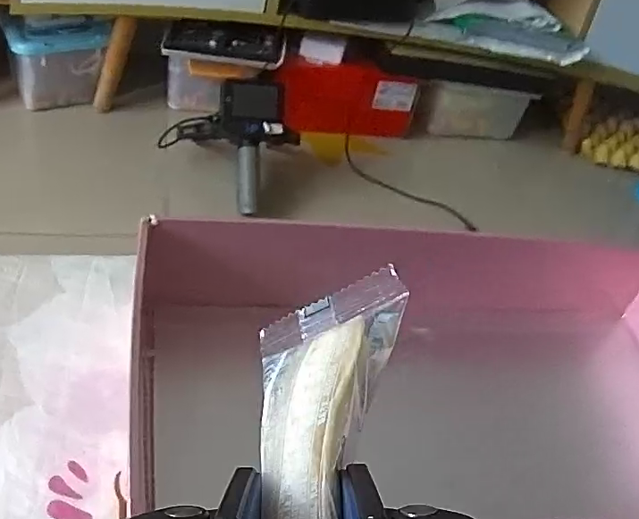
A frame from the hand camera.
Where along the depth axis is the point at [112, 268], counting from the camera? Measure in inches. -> 11.4 in
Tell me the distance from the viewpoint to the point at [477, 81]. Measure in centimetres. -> 110.1 cm
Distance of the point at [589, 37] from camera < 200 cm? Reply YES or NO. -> YES
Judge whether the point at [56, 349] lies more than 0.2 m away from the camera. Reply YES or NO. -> YES
